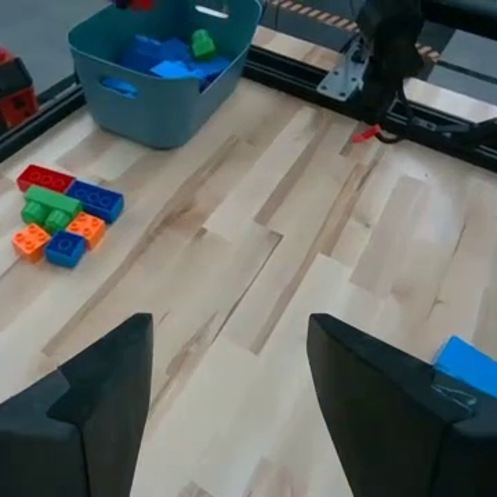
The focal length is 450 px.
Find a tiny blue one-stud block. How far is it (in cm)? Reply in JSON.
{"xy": [66, 246], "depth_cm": 47.4}
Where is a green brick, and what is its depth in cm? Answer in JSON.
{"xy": [51, 199], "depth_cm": 50.0}
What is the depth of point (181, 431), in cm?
38.2
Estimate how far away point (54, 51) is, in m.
2.357
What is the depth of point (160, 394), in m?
0.401
